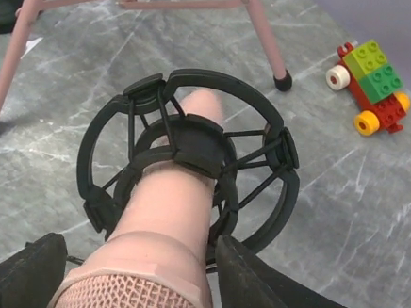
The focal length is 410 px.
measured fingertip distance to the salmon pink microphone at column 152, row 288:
4.6 centimeters
